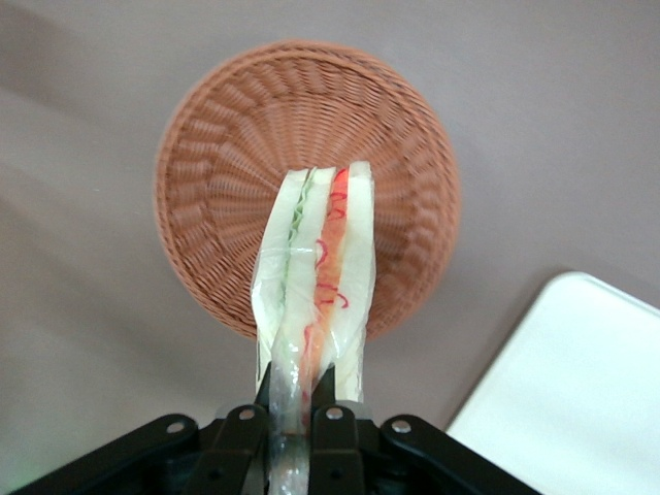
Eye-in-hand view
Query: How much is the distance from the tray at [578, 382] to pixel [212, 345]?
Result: 42.2 cm
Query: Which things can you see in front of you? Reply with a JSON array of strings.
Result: ["wrapped sandwich", "round woven basket", "white flat object with rounded corners", "black gripper", "grey surface"]
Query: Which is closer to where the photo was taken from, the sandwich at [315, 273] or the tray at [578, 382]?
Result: the sandwich
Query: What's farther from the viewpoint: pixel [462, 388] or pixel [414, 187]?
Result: pixel [462, 388]
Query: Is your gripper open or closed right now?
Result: Closed around an item
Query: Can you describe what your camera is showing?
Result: A black gripper holds a sandwich in clear wrapping above a round, brown woven basket on a grey surface, with part of a white, round-cornered object at the right.
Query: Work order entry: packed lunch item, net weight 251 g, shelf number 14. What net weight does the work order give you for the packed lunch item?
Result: The net weight given is 251 g.
